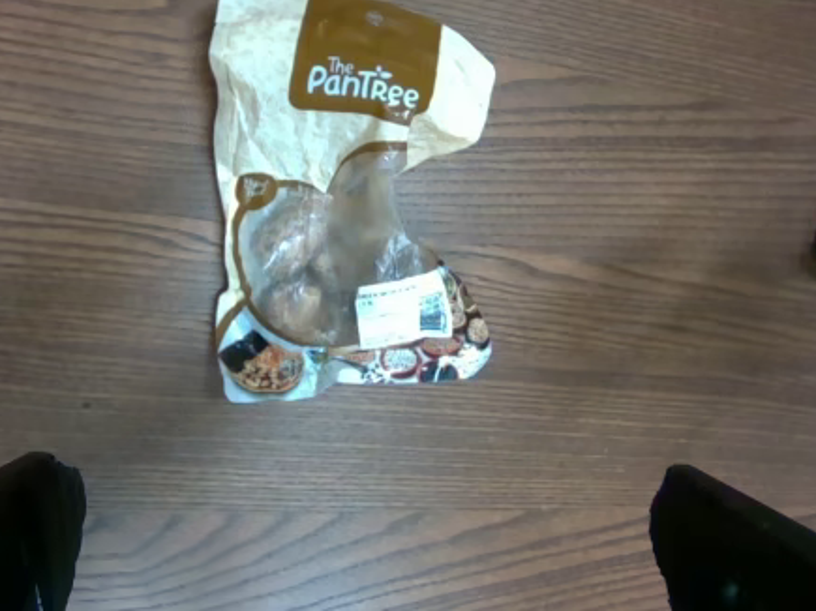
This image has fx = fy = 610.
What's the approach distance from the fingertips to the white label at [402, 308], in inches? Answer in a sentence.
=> The forward offset of the white label at [402, 308] from the gripper's fingertips along the tool axis is 7.8 inches.
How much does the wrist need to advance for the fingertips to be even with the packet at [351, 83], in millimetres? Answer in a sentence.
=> Projected onto the approach axis, the distance from the fingertips to the packet at [351, 83] comes to 230 millimetres.
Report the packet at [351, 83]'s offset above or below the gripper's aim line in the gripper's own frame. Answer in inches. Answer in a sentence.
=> The gripper's vertical error to the packet at [351, 83], expressed in its own frame, is 1.0 inches up.
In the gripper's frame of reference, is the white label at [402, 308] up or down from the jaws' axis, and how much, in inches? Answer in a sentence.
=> For the arm to point straight at the white label at [402, 308], its up/down shift in the gripper's own frame is 3.1 inches down.
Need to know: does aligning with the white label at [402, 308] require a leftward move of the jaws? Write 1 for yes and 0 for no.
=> 0
